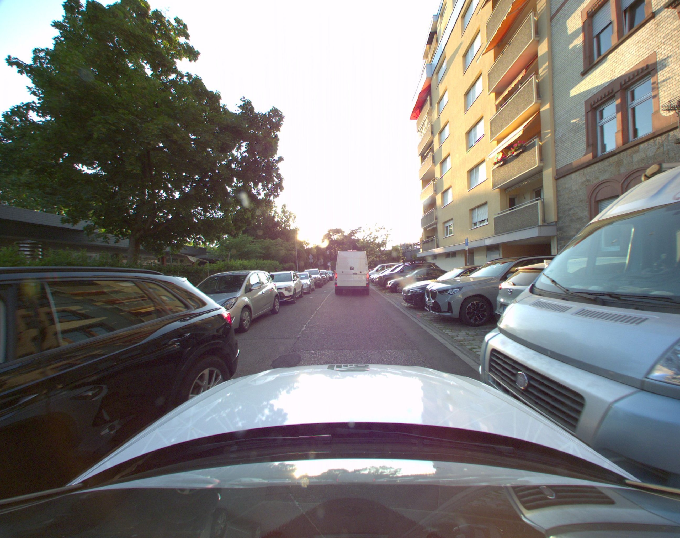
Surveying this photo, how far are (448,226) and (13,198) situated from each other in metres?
63.8

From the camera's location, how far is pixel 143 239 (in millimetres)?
11816

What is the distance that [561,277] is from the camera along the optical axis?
2.51 metres

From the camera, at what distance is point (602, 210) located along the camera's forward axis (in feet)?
8.99

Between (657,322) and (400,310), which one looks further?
(400,310)

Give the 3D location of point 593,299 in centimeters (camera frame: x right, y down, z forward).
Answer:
(192, 24, 197)

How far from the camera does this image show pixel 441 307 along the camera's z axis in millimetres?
6625

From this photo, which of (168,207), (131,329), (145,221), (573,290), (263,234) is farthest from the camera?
(263,234)

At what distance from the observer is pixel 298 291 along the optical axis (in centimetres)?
1280

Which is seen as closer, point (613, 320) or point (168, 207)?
point (613, 320)

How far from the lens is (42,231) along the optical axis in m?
11.7

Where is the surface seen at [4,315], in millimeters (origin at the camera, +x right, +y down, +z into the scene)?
(-1877, 261, 1405)

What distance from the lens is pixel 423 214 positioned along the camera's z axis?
29.3 meters

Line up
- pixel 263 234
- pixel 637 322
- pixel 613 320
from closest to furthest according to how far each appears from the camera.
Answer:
pixel 637 322 → pixel 613 320 → pixel 263 234

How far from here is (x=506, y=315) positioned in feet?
8.10

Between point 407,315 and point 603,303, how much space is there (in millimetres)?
6708

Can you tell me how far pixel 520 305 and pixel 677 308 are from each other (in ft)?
3.28

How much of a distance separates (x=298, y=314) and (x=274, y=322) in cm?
128

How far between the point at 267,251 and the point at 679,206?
34.1 metres

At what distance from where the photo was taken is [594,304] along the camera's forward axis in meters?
1.89

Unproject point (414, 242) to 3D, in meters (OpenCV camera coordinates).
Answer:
(18.76, -6.56, 68.90)

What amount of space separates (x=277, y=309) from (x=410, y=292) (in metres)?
4.89

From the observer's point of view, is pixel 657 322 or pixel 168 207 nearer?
pixel 657 322
